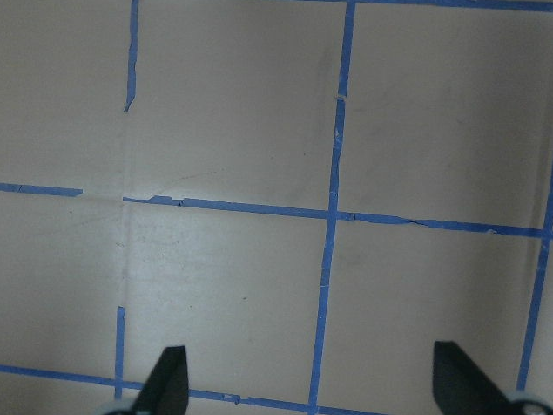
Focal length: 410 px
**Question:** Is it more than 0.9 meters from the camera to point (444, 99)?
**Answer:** nope

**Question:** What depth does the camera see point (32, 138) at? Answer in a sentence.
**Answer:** From the viewpoint of this photo, point (32, 138) is 0.488 meters away.

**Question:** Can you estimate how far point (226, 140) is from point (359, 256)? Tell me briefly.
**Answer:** Straight-line distance, point (359, 256) to point (226, 140): 0.204 meters.

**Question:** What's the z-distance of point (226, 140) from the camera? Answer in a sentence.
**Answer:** The range from the camera to point (226, 140) is 0.468 meters.

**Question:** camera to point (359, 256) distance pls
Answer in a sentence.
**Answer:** The camera depth at point (359, 256) is 0.469 meters.

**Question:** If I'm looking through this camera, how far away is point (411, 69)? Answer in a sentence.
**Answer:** Point (411, 69) is at a depth of 0.441 meters.

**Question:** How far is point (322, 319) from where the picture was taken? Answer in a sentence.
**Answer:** The camera depth at point (322, 319) is 0.482 meters.

